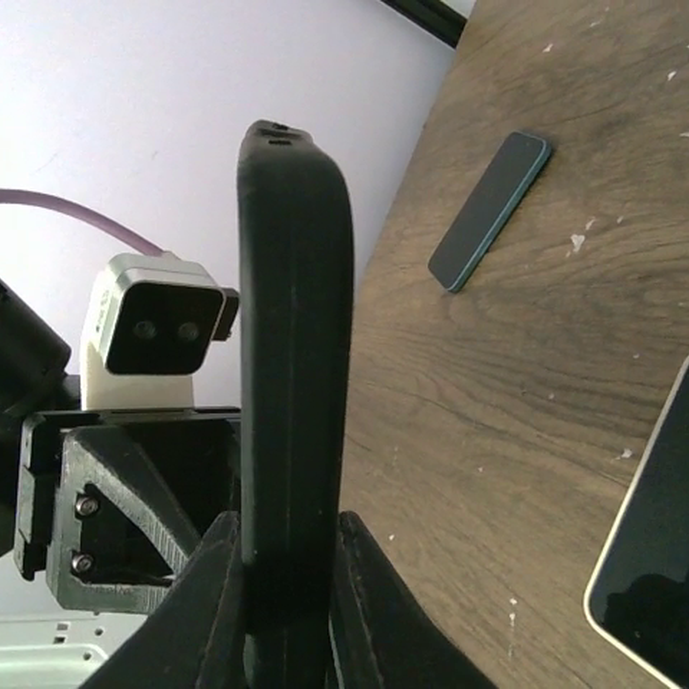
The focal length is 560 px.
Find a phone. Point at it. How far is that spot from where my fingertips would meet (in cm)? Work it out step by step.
Where the fingertips would meet: at (287, 546), depth ≈ 9.5 cm
Phone: at (521, 157), depth ≈ 47.8 cm
Forward = object depth − fingertip depth = 47.8 − 9.5 = 38.3 cm
Right of the fingertips ≈ 20.8 cm
Down from the fingertips ≈ -19.5 cm
Straight-line distance = √(forward² + right² + down²) = √(38.3² + 20.8² + (-19.5)²) = 47.7 cm
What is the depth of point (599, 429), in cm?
32.1
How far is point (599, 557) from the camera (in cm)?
29.2
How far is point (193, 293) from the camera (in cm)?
21.6
